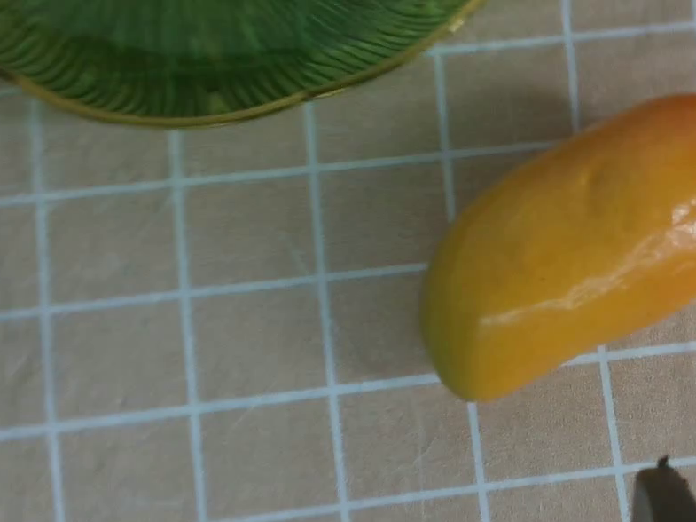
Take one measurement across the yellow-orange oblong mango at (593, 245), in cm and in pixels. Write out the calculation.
True span ~ 6.1 cm
Edges: (548, 151), (634, 330)
Apparent span = sqrt((634 - 548)**2 + (330 - 151)**2) = 199 px
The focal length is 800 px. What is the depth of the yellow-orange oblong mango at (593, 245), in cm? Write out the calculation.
Distance from the camera = focal length * true span / apparent span = 800 * 6.1 / 199 = 24.5 cm
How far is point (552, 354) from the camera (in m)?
0.25
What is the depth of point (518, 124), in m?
0.29
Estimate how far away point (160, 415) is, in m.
0.28
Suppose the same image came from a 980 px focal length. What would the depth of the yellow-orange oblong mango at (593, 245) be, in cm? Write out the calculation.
Distance from the camera = focal length * true span / apparent span = 980 * 6.1 / 199 = 30.0 cm
